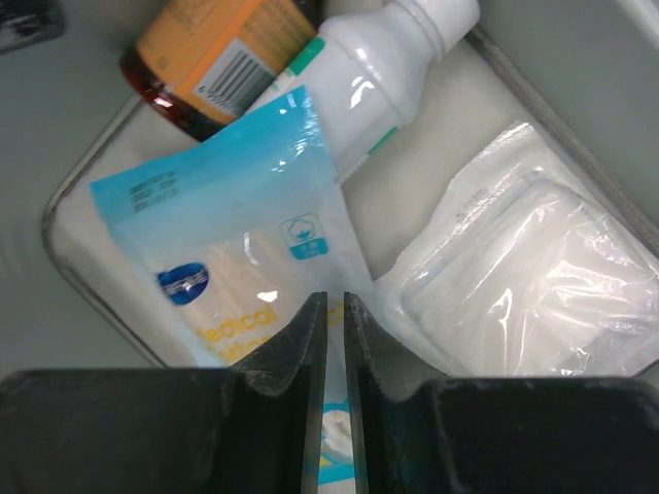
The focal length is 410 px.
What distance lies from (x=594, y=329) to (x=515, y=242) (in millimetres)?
48

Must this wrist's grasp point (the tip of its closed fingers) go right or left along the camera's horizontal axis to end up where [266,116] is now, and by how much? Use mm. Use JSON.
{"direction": "left", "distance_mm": 21}

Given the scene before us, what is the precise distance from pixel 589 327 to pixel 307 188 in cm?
12.5

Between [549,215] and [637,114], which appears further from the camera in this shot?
[549,215]

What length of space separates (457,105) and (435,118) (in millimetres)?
11

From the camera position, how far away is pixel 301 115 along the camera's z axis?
12.5 centimetres

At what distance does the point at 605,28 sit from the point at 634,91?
21mm

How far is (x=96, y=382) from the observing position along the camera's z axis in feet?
0.109

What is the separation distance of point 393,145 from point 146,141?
0.116 metres

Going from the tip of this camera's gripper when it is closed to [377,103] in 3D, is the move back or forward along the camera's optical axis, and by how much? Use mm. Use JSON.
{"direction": "back", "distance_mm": 19}

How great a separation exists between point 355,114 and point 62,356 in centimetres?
15.5

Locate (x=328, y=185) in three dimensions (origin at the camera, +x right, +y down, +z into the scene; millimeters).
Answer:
(-3, -22, 132)

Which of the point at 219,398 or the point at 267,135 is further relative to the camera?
the point at 267,135

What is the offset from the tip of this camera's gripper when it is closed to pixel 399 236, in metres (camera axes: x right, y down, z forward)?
(0.028, -0.025, 0.027)

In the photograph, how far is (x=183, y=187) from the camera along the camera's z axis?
14.0 centimetres

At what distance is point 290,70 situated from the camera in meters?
0.134

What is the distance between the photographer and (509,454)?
3.0 cm

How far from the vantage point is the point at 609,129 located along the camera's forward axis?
134mm

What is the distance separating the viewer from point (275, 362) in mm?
83

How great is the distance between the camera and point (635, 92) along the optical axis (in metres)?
0.110

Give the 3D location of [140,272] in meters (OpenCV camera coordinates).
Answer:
(-0.075, 0.007, 0.154)

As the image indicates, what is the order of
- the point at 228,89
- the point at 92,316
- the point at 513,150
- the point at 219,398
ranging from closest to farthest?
the point at 219,398 < the point at 228,89 < the point at 513,150 < the point at 92,316

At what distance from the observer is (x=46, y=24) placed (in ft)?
0.277

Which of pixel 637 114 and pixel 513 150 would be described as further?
pixel 513 150

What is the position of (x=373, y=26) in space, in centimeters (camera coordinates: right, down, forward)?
(1.1, -7.3, 12.8)

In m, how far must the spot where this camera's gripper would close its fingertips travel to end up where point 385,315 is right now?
0.037

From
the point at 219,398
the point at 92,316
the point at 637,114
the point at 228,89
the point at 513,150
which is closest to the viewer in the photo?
the point at 219,398
